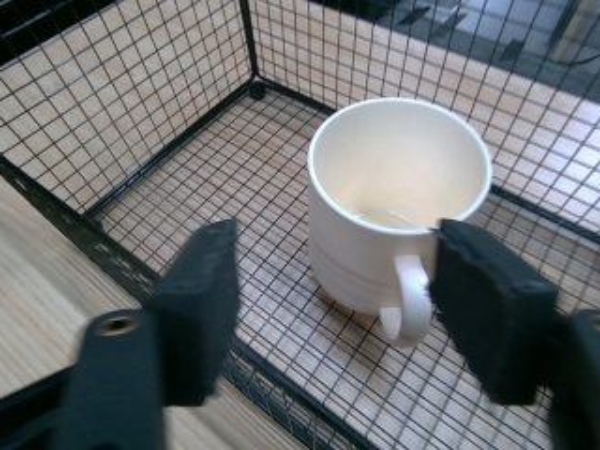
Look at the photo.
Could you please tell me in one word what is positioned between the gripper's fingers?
Mug
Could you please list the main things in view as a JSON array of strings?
["white mug", "black wire basket", "black gripper fingers", "light wooden surface"]
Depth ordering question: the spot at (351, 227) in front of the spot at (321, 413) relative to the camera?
No.
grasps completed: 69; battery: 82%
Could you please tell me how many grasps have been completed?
69 grasps
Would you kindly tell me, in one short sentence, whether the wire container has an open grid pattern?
Yes, the wire container has an open grid pattern.
